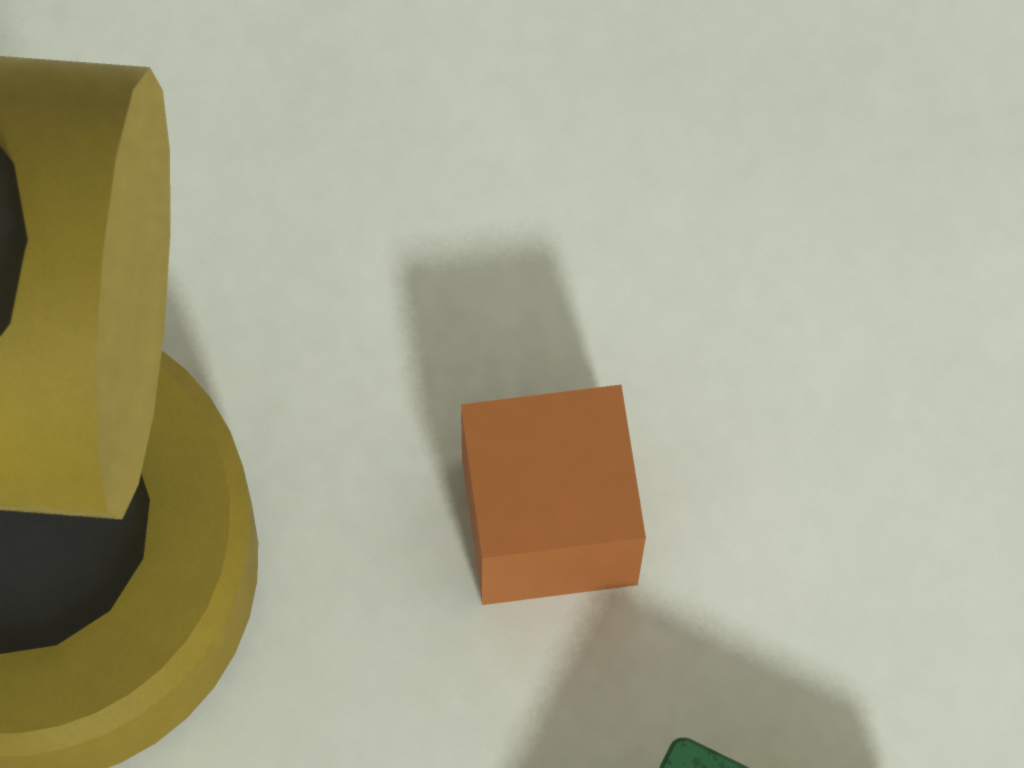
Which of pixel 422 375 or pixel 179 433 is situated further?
pixel 422 375

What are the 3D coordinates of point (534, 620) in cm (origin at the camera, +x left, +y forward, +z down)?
(-0.5, 67.0, 5.4)

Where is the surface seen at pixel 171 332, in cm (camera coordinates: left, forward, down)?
(8.0, 69.4, -1.2)

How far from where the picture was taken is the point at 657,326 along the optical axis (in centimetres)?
69.6

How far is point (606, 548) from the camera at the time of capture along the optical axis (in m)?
0.643

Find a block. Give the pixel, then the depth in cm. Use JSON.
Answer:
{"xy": [552, 494], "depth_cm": 64.3}

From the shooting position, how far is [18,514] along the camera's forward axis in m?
0.555

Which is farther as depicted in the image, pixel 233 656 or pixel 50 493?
pixel 233 656

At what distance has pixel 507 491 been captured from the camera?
64.3 centimetres

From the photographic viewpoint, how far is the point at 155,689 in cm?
63.0

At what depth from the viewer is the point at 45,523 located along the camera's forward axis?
56.7 centimetres

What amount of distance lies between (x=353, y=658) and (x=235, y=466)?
5.4 cm

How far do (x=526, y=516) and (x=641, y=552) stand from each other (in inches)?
1.11

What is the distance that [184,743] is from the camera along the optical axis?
65.9cm

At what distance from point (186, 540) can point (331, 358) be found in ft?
0.237

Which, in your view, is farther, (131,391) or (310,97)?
(310,97)

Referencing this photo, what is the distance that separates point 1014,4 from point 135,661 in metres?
0.274

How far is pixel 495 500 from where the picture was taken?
0.642 meters
